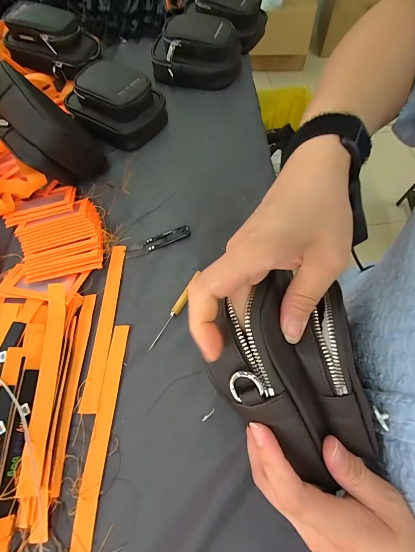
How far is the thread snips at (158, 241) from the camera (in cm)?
40.1
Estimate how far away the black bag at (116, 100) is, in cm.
48.7
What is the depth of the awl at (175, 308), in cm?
35.2
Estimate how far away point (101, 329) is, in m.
0.349
